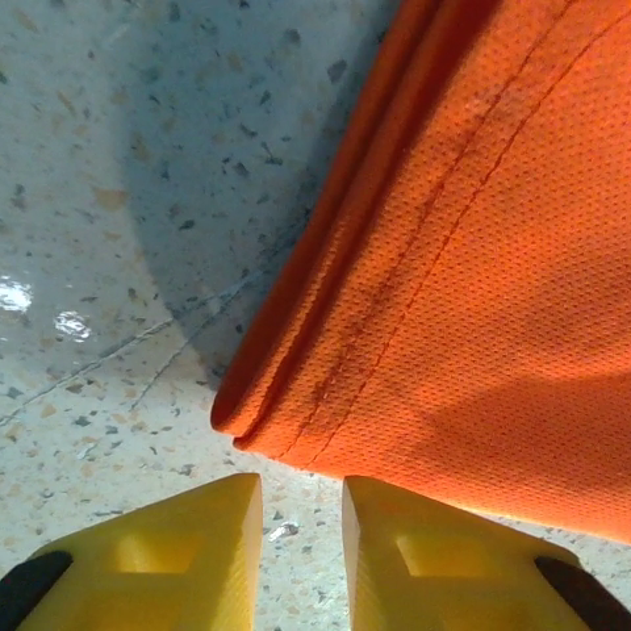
<question>I need the offset from my fingertips to the bright orange cloth t-shirt near (531, 263) along my own left/right, up/down and forward/back axes.</question>
<answer>4.4 cm right, 3.7 cm up, 2.6 cm forward</answer>
